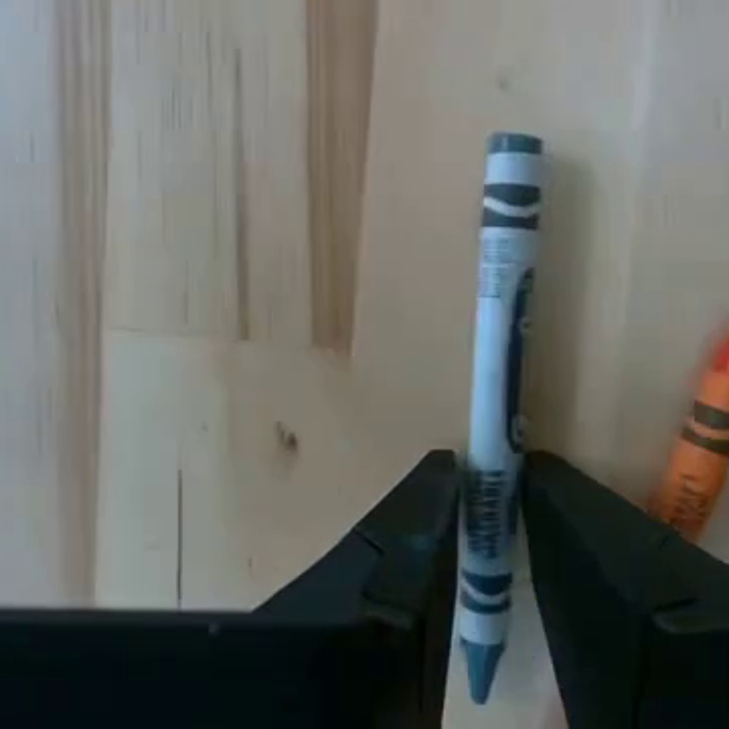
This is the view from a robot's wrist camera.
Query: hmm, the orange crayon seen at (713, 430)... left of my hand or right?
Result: Right
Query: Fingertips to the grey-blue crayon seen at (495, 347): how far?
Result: 0.030 meters
